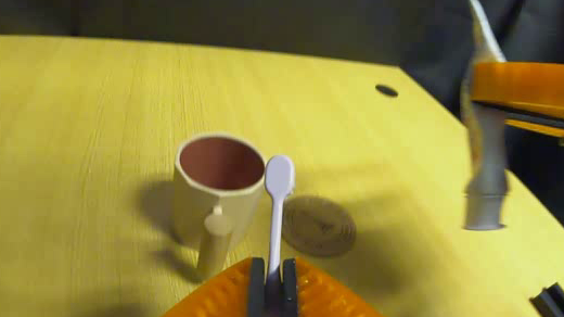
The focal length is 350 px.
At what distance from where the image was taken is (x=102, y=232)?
0.29 meters

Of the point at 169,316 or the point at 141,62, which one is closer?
the point at 169,316

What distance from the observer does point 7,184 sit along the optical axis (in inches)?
11.03

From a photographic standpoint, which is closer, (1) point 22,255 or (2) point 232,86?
(1) point 22,255

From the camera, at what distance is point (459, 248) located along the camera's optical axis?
384mm

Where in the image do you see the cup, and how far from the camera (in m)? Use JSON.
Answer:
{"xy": [217, 180], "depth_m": 0.329}

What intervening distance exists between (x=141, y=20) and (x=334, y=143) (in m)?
0.41

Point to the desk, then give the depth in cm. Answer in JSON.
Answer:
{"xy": [18, 168], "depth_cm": 30.0}

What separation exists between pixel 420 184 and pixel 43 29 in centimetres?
70.4

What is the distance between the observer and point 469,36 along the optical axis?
0.75 meters

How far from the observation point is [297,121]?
51.5 cm

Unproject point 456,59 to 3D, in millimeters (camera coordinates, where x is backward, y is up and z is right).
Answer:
(-802, 283, 465)

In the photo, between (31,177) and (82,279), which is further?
(31,177)

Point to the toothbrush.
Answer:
[277, 207]

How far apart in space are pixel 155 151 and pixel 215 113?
4.80 inches

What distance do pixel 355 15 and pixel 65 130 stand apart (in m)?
0.58

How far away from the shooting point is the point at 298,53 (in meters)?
0.70

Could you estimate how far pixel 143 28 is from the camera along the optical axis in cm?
55.2

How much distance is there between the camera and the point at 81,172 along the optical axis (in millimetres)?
333

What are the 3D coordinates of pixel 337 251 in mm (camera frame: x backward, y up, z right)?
(-346, -110, 57)
